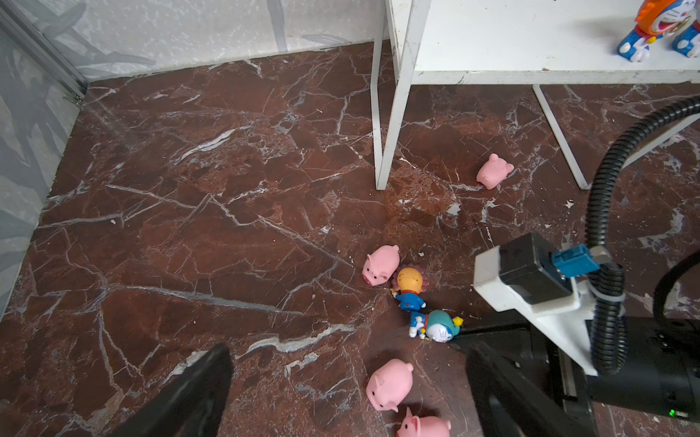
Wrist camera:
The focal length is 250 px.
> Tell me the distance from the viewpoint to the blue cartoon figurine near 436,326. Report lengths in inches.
9.4 in
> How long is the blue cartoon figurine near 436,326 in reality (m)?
0.046 m
